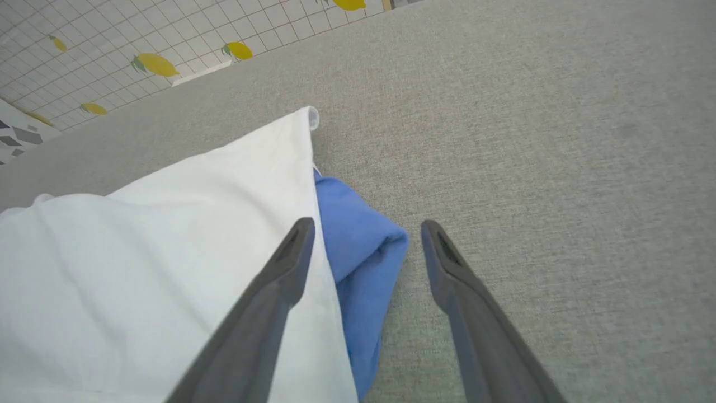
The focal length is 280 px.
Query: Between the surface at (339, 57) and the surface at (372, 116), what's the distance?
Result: Approximately 3.6 inches
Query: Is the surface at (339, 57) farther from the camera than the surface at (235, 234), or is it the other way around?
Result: The surface at (339, 57)
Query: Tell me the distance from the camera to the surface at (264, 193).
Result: Approximately 6.7 inches
